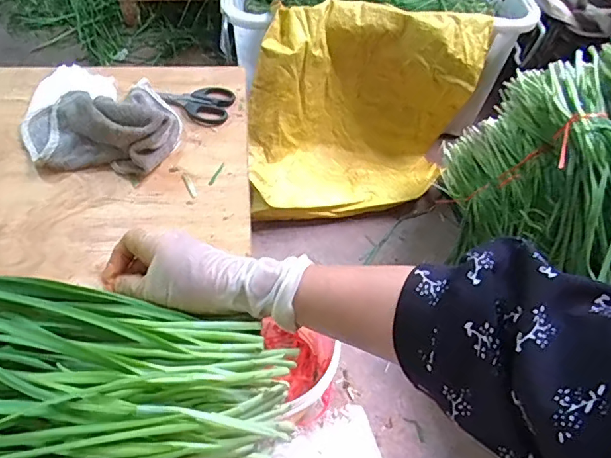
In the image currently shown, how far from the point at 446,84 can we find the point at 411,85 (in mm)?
79

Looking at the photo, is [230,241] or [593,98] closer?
[230,241]

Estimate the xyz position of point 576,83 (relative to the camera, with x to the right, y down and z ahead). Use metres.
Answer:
(0.445, -0.239, 0.821)

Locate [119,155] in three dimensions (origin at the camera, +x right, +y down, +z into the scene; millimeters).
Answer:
(-195, -77, 515)

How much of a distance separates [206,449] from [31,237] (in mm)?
304

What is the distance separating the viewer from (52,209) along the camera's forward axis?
48.3 cm

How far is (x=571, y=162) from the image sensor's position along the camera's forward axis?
2.516 ft

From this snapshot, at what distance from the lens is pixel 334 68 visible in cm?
108.4

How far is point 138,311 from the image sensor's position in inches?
14.49

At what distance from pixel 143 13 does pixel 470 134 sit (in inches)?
44.30

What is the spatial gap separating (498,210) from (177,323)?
795 millimetres

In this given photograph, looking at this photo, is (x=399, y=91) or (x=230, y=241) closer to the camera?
(x=230, y=241)

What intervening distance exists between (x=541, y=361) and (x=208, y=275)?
22.1 cm

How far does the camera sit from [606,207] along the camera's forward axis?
73.6 cm

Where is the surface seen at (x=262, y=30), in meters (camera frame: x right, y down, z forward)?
(-0.088, -0.403, 1.000)

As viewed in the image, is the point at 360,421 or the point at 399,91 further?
the point at 399,91

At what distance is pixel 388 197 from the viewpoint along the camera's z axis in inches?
46.13

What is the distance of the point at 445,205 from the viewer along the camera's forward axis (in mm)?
1208

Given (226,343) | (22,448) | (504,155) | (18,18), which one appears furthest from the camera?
(18,18)

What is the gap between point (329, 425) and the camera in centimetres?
87.0

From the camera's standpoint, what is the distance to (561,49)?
1.298 m

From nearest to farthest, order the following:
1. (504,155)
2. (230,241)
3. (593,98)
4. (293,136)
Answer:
(230,241) → (593,98) → (504,155) → (293,136)

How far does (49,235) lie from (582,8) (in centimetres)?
129.2
